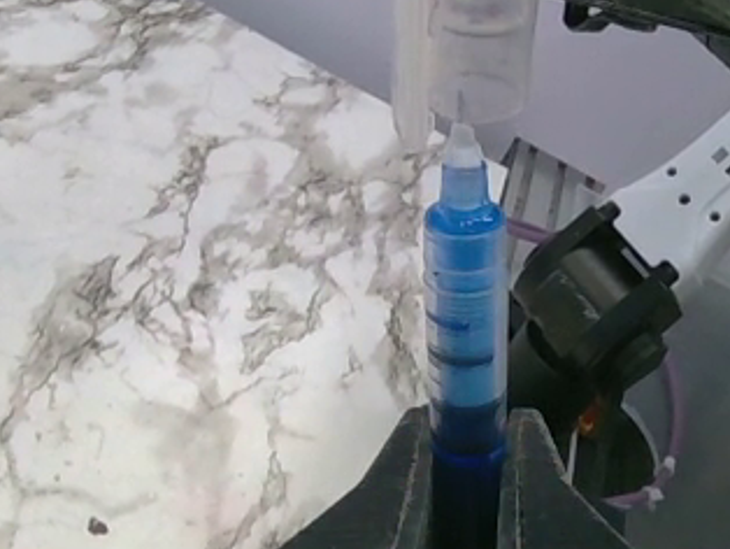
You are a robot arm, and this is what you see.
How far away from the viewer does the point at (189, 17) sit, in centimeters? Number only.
74.5
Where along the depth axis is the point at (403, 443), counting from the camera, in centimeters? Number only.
12.7
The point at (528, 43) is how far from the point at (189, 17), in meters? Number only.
0.691
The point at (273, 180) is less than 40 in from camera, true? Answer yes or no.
Yes.
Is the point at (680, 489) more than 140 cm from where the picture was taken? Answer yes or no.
No.
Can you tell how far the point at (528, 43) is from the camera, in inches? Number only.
3.7
